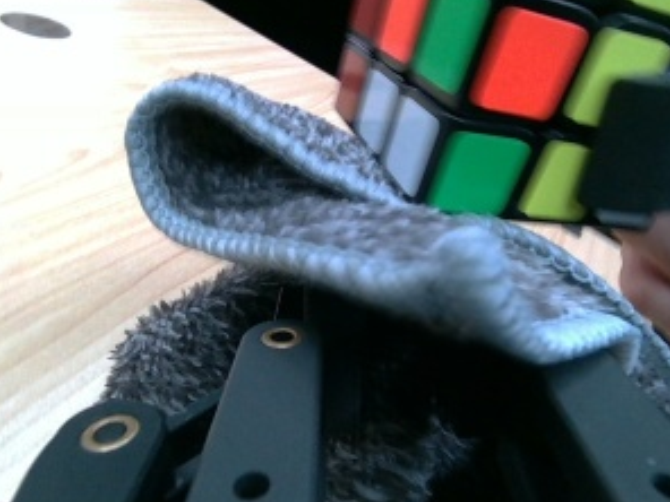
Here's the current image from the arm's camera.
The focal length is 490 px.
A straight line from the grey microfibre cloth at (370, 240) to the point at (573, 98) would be 1.7 inches long.
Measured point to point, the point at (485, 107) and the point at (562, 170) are 0.8 inches apart.
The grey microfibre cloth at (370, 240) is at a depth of 3.2 inches.
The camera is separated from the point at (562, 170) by 3.5 inches.
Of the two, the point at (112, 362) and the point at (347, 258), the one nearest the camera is the point at (347, 258).
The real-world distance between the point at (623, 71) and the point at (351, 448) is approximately 3.2 inches.
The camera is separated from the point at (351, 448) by 3.5 inches.
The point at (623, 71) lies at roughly 3.2 inches from the camera.
